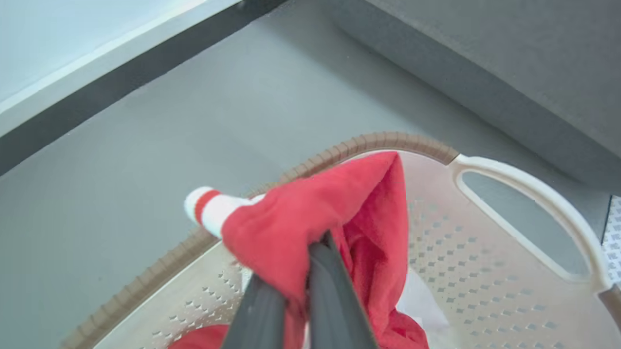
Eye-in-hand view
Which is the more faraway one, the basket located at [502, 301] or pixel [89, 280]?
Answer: pixel [89, 280]
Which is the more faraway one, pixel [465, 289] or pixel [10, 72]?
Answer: pixel [10, 72]
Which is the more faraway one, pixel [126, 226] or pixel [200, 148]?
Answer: pixel [200, 148]
